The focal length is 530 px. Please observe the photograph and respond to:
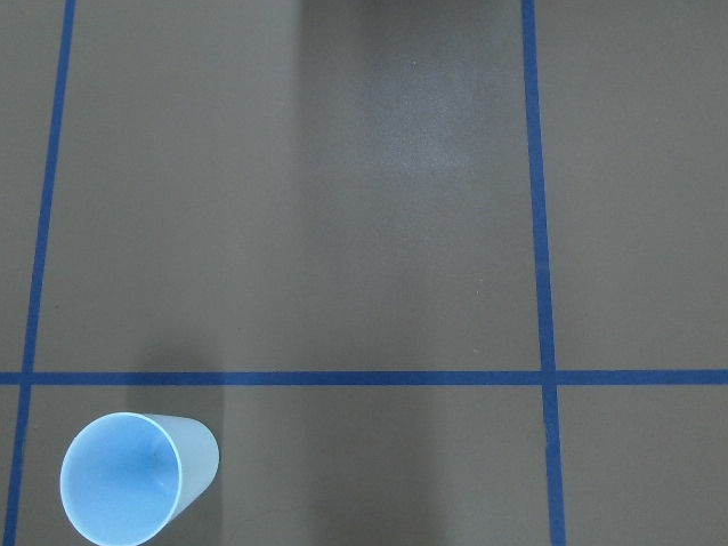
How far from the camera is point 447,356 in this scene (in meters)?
0.381

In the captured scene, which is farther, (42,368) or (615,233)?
(42,368)

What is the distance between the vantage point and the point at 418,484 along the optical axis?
369 millimetres

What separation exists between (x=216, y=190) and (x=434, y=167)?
17.5 centimetres

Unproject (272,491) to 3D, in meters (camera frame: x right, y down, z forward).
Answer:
(-0.066, 0.158, 0.381)

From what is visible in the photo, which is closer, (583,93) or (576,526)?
(576,526)

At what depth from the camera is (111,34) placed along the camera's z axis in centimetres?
45.9

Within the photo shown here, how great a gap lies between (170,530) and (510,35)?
17.96 inches

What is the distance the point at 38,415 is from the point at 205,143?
25.3cm

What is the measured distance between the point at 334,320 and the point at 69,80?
12.50 inches

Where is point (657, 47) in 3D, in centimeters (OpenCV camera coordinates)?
(22.4, -17.2, 39.9)

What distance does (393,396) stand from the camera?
1.250 feet

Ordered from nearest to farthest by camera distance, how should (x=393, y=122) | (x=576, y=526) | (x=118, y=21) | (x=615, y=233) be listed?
1. (x=576, y=526)
2. (x=615, y=233)
3. (x=393, y=122)
4. (x=118, y=21)

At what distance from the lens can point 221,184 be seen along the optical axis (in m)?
0.424

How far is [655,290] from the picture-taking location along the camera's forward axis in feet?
1.219

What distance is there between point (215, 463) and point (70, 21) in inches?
15.87

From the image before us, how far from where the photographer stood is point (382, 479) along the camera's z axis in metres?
0.373

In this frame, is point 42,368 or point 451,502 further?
point 42,368

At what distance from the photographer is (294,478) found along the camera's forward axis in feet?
1.248

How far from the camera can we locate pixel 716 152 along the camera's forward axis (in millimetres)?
382

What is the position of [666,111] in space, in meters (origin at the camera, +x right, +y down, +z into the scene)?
(0.226, -0.120, 0.391)

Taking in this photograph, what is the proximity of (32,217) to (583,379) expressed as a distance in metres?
0.454

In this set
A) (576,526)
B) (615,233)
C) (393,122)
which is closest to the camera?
(576,526)
